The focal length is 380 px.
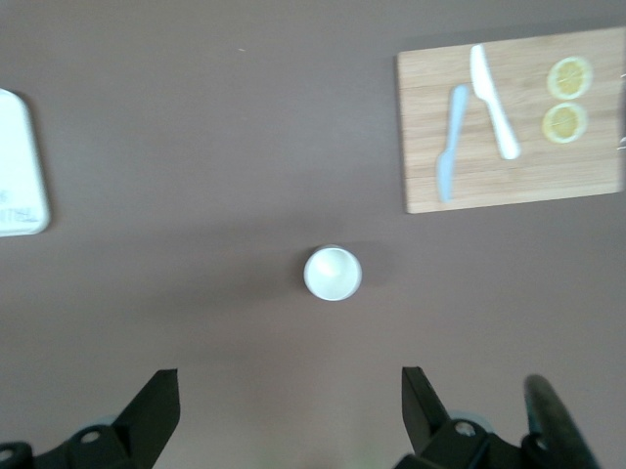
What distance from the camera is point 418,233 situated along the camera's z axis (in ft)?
1.996

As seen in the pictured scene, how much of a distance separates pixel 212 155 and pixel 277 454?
1.762 feet

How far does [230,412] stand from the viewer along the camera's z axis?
664 mm

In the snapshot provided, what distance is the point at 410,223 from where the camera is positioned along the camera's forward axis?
0.605m

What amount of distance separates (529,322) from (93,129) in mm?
773

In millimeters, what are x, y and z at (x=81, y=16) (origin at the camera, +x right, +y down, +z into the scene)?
(-343, -323, 550)

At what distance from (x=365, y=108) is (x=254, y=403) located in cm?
52.7

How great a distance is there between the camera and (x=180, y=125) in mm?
578

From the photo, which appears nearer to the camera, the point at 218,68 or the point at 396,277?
the point at 218,68

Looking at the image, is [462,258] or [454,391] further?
[454,391]

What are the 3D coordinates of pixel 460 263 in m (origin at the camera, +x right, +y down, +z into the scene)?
(0.237, 0.045, 0.617)

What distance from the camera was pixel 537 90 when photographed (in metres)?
0.558

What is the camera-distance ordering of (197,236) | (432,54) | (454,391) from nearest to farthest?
(432,54), (197,236), (454,391)

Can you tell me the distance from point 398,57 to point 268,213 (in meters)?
0.304

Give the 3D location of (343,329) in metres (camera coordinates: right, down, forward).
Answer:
(0.048, 0.158, 0.638)

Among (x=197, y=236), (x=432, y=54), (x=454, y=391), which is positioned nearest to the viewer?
(x=432, y=54)

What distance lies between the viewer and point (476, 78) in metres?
0.554

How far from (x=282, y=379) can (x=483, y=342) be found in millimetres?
351

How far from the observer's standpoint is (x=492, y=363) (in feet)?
2.127

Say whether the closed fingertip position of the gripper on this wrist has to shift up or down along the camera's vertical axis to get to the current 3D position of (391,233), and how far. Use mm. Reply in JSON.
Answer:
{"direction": "up", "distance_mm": 65}

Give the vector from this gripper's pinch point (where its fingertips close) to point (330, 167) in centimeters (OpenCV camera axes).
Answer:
(3.4, -16.6, 42.6)

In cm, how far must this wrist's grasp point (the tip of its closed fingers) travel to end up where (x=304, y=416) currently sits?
56.6

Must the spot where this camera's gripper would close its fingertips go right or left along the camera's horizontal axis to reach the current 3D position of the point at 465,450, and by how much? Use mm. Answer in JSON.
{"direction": "right", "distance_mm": 49}

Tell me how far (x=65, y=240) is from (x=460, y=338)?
674 mm

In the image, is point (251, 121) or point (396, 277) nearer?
point (251, 121)

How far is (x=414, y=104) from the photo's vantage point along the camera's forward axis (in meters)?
0.562

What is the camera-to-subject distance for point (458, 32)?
55.4cm
